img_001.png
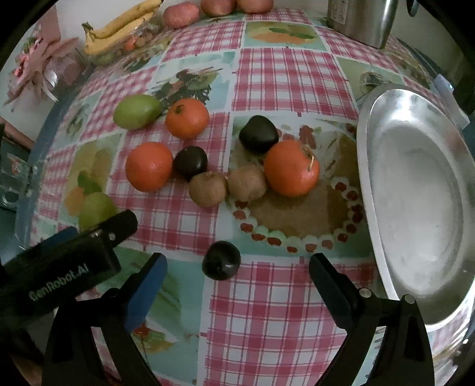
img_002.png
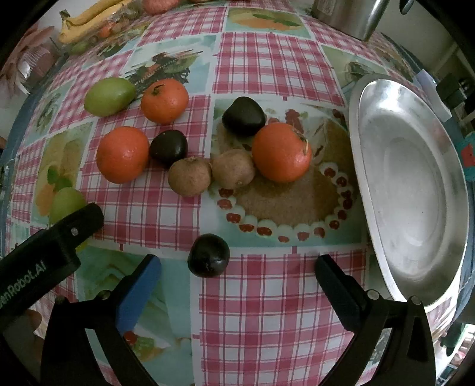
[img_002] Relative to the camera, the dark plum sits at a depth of 4 in.
